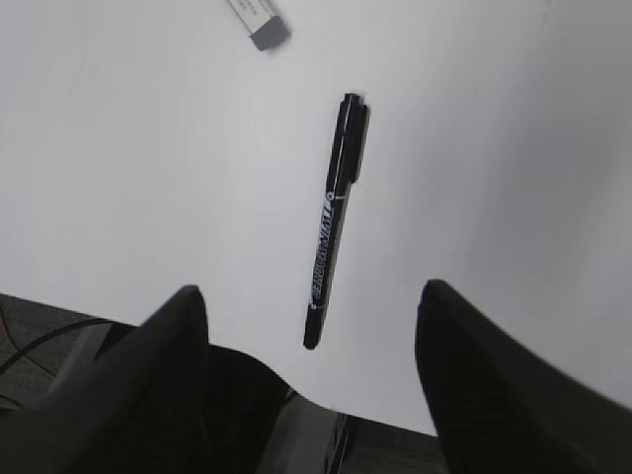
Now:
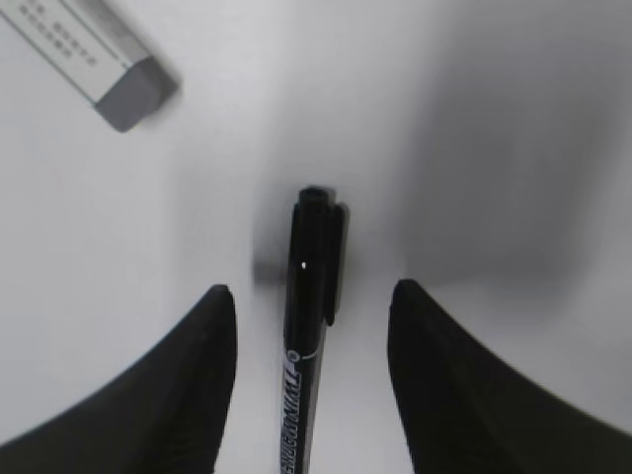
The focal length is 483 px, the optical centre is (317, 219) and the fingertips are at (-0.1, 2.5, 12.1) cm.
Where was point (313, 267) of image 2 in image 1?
[347, 137]
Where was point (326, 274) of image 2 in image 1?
[354, 145]
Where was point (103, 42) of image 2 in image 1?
[262, 3]
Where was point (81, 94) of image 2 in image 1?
[246, 28]
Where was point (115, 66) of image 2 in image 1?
[265, 15]
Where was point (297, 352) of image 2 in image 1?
[333, 193]
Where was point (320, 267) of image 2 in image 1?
[350, 141]
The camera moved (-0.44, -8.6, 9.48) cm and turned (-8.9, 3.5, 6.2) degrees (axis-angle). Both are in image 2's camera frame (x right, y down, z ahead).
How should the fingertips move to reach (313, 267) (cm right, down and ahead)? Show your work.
In image 1: (347, 137)
Lens distortion: small
With the camera's turn undone = (347, 137) rotated by (8.9, -3.5, -6.2) degrees = (305, 56)
Parallax in y = 56 - 267 = -211 px
Pixels from centre = 56 - 219 = -163 px
Depth = (focal length * move down - pixels from centre * move ahead) / parallax = (483 * (-8.6) - (-163) * 9.48) / (-211) = (-4153.8 - (-1545.24)) / (-211) = -2608.56 / (-211) = 12.4 cm
Right of the camera = (x - centre x) * depth / focal length = (313 - 317) * 12.4 / 483 = -0.1 cm
Down from the camera = (y - centre y) * depth / focal length = (267 - 219) * 12.4 / 483 = 1.2 cm
From the fingertips = (right, down, depth) - fingertips = (-0.1, 1.2, 12.4) - (-0.1, 2.5, 12.1) = (0.0, -1.3, 0.3) cm
If I closed now, would that point be between the fingertips? maybe
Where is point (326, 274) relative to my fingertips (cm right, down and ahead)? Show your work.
In image 1: (354, 145)
Lens distortion: small
With the camera's turn undone = (354, 145) rotated by (8.9, -3.5, -6.2) degrees = (313, 64)
Parallax in y = 64 - 274 = -210 px
Pixels from centre = 64 - 219 = -155 px
Depth = (focal length * move down - pixels from centre * move ahead) / parallax = (483 * (-8.6) - (-155) * 9.48) / (-210) = (-4153.8 - (-1469.4)) / (-210) = -2684.4 / (-210) = 12.8 cm
Right of the camera = (x - centre x) * depth / focal length = (326 - 317) * 12.8 / 483 = 0.2 cm
Down from the camera = (y - centre y) * depth / focal length = (274 - 219) * 12.8 / 483 = 1.5 cm
From the fingertips = (right, down, depth) - fingertips = (0.2, 1.5, 12.8) - (-0.1, 2.5, 12.1) = (0.3, -1.0, 0.7) cm
If I closed now, would that point be between the fingertips? maybe
